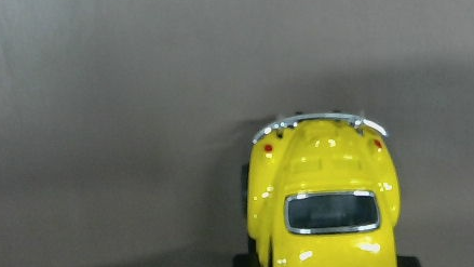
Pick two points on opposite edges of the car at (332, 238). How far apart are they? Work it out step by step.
True span ~ 4.2 cm
Endpoints: (251, 238), (393, 238)
Span in the image = 393 - 251 = 142 px
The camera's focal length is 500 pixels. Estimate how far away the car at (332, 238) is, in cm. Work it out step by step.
Distance = focal length * true span / span in the image = 500 * 4.2 / 142 = 14.8 cm
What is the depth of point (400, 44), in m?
0.167
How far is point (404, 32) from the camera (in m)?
0.166
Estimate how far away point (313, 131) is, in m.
0.151
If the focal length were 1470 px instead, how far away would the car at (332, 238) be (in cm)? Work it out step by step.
Distance = focal length * true span / span in the image = 1470 * 4.2 / 142 = 43.5 cm
